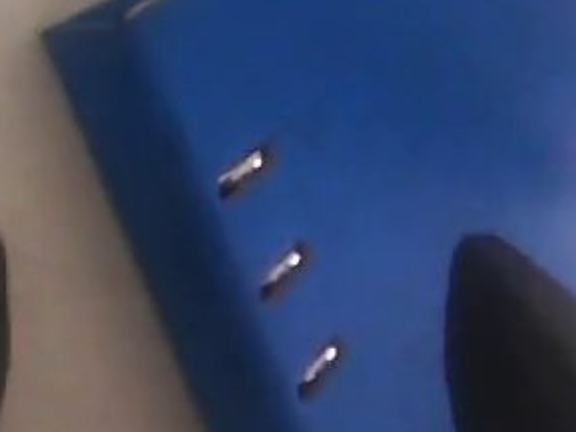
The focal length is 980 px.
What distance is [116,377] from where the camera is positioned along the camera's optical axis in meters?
0.165

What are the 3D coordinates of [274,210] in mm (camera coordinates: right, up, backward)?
(-2, 1, -159)

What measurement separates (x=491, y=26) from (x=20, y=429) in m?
0.120

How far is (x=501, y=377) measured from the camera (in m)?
0.113

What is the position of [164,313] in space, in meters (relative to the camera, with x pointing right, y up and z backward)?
(-0.021, -0.016, -0.169)

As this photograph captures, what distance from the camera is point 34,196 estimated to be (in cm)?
15.4

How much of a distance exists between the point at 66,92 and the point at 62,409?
5.0 centimetres

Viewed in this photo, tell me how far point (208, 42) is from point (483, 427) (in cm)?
6.8

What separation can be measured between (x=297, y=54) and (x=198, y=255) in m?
0.037

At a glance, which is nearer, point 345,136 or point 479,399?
point 479,399

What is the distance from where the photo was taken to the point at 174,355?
17.3cm

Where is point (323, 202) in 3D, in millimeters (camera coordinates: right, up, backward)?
(6, 2, -167)

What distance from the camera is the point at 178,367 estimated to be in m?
0.174

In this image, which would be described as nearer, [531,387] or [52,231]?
[531,387]

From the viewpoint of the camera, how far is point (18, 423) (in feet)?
0.505

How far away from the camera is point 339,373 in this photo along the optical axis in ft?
0.564

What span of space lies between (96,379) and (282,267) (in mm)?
35

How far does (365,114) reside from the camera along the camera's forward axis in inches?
6.86

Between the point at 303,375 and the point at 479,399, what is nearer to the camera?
the point at 479,399

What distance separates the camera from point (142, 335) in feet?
0.554
